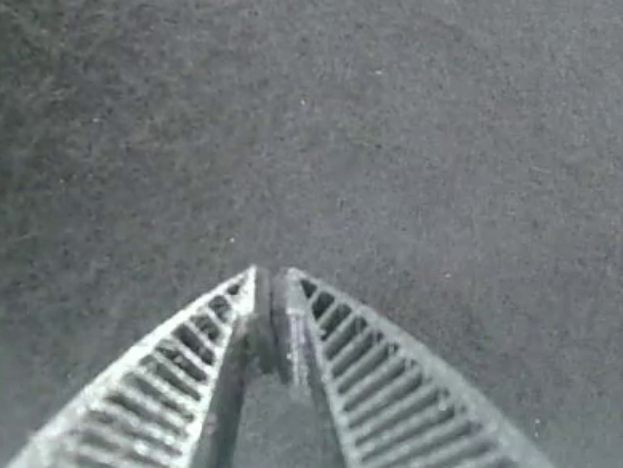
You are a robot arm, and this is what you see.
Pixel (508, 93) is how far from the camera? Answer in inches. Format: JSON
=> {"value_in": 8.1}
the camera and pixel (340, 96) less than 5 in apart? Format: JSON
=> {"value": false}
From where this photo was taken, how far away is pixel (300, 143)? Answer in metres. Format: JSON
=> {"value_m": 0.188}
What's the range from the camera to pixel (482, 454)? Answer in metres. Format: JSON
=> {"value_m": 0.092}
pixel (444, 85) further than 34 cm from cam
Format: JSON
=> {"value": false}
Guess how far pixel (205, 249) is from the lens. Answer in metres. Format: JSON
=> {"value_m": 0.175}
